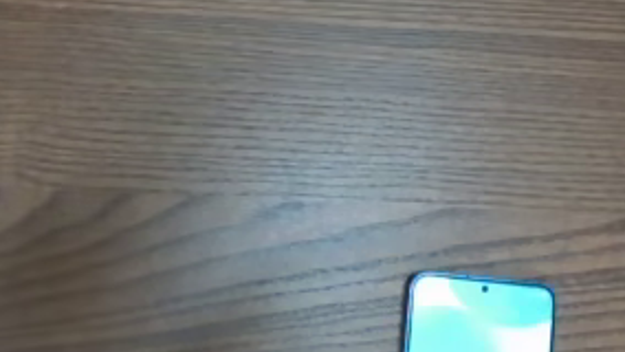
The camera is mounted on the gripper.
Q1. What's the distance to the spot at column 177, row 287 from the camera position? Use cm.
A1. That's 34.1cm.

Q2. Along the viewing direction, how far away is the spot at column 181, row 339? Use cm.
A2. 33.8cm from the camera.

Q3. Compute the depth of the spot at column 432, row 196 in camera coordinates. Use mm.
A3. Around 367mm.

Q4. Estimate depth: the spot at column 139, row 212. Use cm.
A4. 34.3cm.

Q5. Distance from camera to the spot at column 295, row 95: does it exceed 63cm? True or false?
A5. False.

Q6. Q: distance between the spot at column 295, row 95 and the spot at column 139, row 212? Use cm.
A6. ~9.7cm

